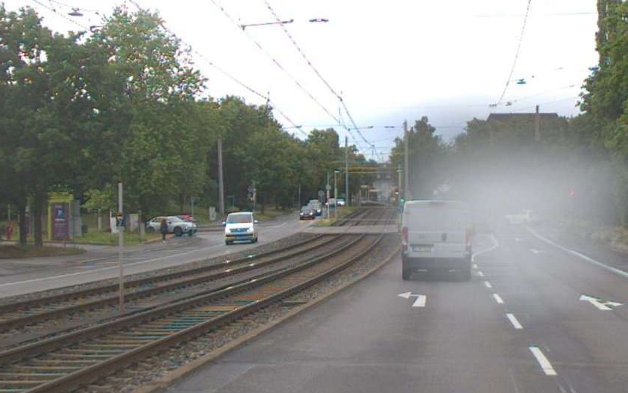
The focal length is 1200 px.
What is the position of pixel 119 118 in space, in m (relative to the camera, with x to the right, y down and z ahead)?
(-10.10, -3.87, 64.50)

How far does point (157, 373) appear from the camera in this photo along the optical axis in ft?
40.5

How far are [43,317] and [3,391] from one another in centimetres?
898

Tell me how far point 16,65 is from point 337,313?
4517 centimetres

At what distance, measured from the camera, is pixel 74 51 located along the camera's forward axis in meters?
62.5

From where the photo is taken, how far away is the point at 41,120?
60.7 meters

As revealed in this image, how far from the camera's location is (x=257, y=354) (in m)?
14.7

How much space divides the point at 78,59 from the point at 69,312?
41740 millimetres

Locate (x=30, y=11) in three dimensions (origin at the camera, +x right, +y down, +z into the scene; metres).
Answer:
(-15.13, -9.43, 66.79)

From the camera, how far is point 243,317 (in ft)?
69.6

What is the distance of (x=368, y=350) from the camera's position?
1538 cm

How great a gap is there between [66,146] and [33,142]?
31.0 feet

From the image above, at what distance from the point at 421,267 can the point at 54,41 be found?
119 feet

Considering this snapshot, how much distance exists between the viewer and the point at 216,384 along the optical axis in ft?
39.3

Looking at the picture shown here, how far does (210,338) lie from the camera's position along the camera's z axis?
1731 cm

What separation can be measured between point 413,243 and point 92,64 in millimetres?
33811

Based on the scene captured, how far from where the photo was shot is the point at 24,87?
63.2m

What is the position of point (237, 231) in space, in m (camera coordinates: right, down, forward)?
(-4.89, 2.18, 78.66)
